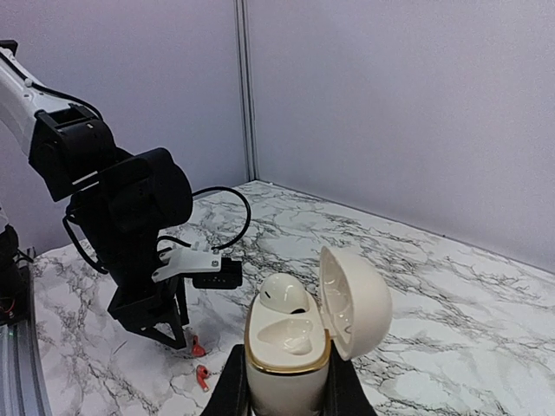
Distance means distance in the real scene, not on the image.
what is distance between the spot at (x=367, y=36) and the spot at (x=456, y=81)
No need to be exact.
As the crow flies, the spot at (x=367, y=36) to the spot at (x=456, y=81) is 0.23 metres.
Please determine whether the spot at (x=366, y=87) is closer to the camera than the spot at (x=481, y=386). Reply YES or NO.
NO
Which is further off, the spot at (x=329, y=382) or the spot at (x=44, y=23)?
Of the spot at (x=329, y=382) and the spot at (x=44, y=23), the one farther from the camera is the spot at (x=44, y=23).
